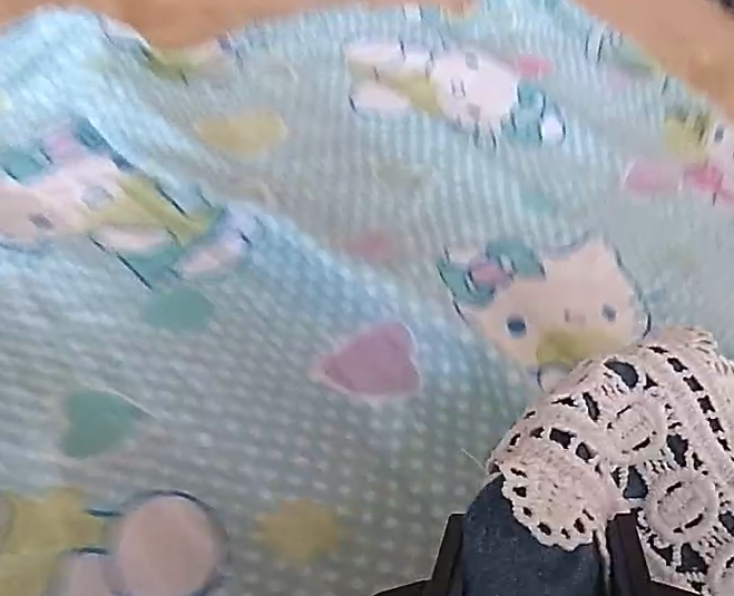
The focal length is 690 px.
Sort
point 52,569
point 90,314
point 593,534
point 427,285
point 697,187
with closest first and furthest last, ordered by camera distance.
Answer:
point 593,534
point 52,569
point 90,314
point 427,285
point 697,187

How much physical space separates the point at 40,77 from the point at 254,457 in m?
0.200

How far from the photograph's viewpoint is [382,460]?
189mm

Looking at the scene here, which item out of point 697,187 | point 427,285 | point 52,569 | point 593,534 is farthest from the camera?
point 697,187

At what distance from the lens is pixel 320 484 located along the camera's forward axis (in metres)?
0.180

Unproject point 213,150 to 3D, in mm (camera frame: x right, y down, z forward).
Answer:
(-63, -59, 267)

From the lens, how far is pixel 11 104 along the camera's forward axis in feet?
0.886

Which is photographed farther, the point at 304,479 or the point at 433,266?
the point at 433,266

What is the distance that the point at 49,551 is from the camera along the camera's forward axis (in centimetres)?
15.0

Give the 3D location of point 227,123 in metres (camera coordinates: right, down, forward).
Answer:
(-0.061, -0.074, 0.283)

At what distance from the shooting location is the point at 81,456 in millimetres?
172

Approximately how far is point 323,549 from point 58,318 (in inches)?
4.40

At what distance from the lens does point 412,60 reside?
366 mm

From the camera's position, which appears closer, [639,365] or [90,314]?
[639,365]

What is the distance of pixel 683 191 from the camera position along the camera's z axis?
1.117 ft

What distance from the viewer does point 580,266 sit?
0.881 feet

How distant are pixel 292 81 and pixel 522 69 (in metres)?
0.150

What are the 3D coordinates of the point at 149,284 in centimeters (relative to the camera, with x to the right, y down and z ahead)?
(-7.3, -0.6, 22.2)

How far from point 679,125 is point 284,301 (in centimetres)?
29.9

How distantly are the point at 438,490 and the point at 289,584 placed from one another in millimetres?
51

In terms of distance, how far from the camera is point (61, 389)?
7.30 inches

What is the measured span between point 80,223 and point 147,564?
0.132 metres

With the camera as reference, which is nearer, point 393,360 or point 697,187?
point 393,360
